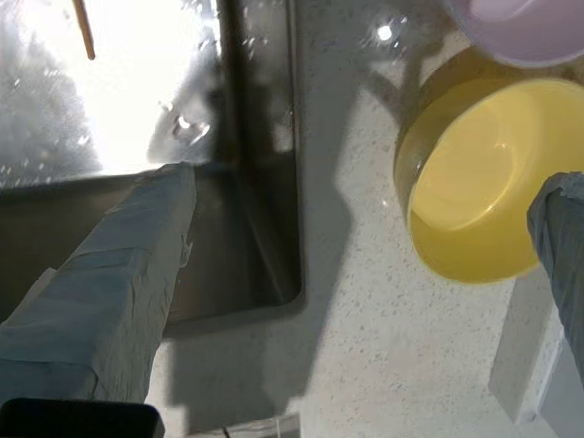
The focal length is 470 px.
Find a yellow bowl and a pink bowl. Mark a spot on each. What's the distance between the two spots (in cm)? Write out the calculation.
Yellow bowl: pixel (482, 151), depth ≈ 27.6 cm
Pink bowl: pixel (537, 5), depth ≈ 23.1 cm
Offset across the image ≈ 6.8 cm
Depth offset = 27.6 - 23.1 = 4.5 cm
Straight-line distance = sqrt(offset across the image^2 + depth offset^2) = sqrt(6.8^2 + 4.5^2) = 8.2 cm
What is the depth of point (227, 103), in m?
0.433
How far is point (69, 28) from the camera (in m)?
0.381
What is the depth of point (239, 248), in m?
0.380
